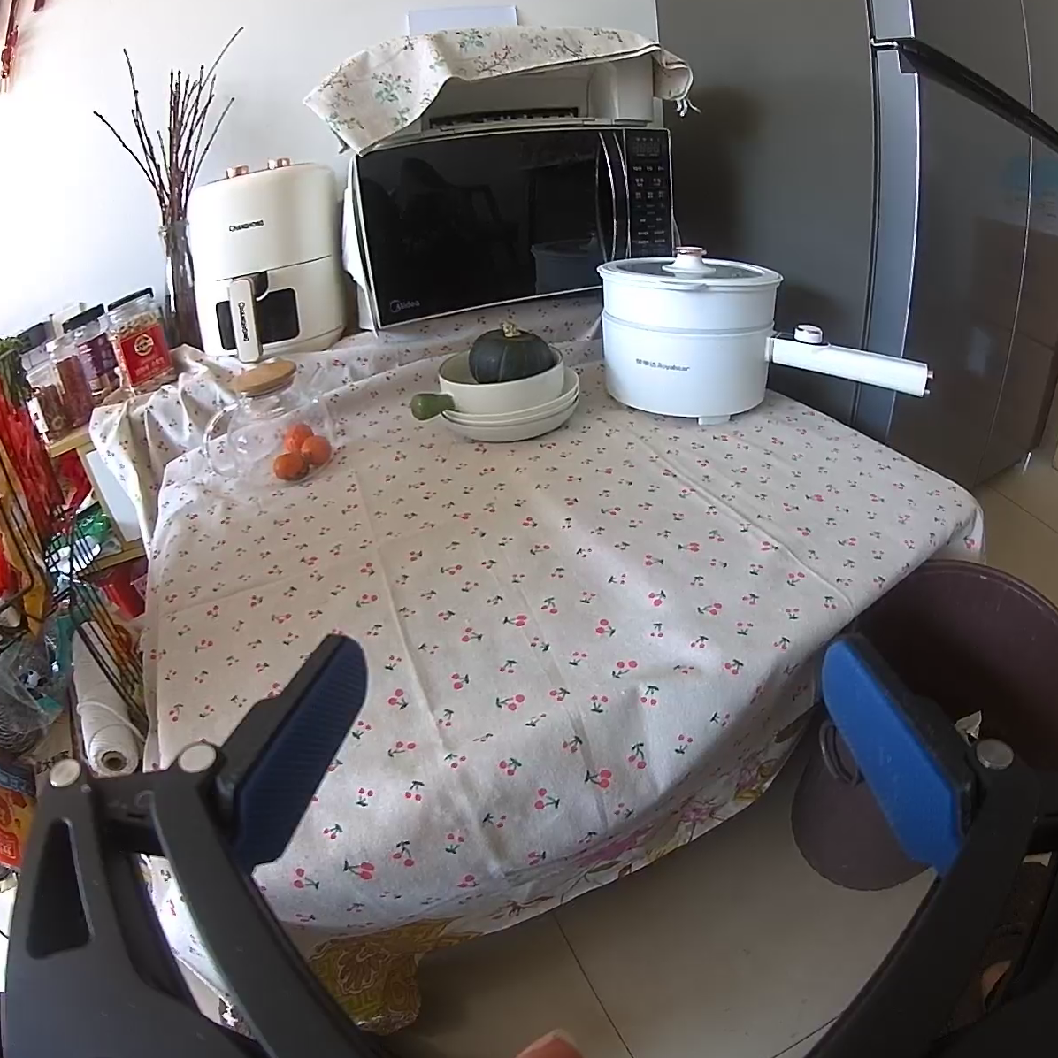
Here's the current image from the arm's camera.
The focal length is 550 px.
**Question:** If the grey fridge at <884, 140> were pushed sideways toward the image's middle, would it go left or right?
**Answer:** Left

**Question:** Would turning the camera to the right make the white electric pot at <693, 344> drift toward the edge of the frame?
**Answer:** No

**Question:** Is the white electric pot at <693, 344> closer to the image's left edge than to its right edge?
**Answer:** No

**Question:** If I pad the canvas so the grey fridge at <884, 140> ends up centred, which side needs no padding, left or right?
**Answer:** Left

